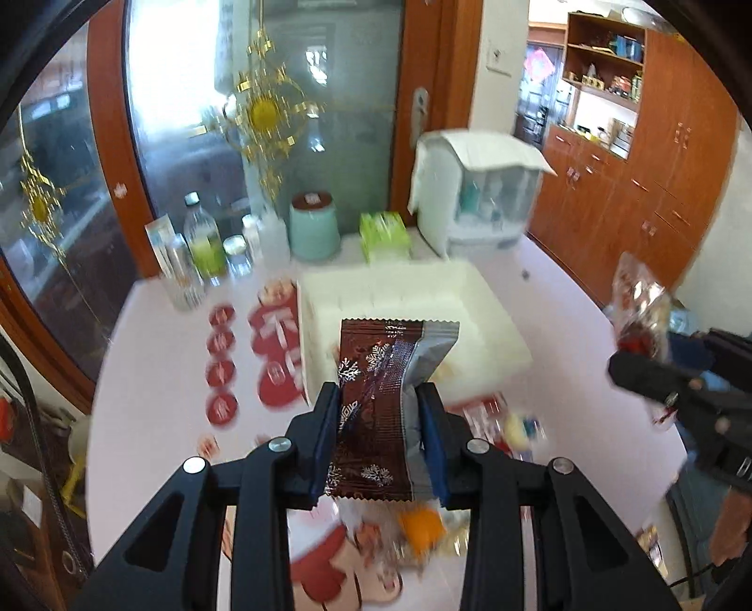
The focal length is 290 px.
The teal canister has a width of 10.2cm.
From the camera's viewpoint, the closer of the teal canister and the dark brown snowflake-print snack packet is the dark brown snowflake-print snack packet.
